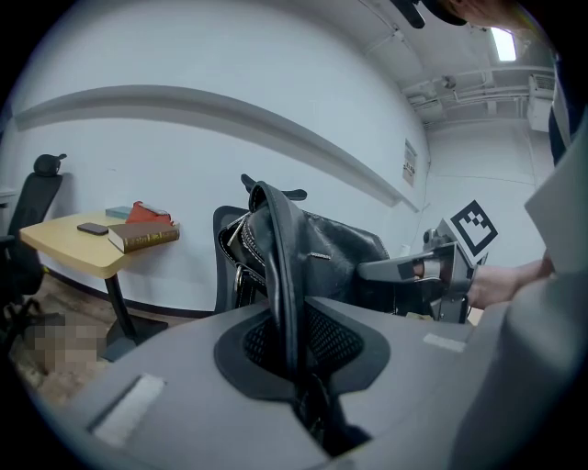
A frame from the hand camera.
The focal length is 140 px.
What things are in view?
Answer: Black bag, table, books, phone, office chairs, gripper, square marker
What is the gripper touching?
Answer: A black leather-like bag
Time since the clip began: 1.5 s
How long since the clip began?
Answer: 1.5 s
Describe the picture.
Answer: A wide-angle view of a white-walled room shows a black leather-like bag up close, with office chairs and a small table holding books and a phone behind it.
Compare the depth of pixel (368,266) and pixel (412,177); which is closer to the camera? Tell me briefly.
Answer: From the camera's viewpoint, the closer of pixel (368,266) and pixel (412,177) is pixel (368,266).
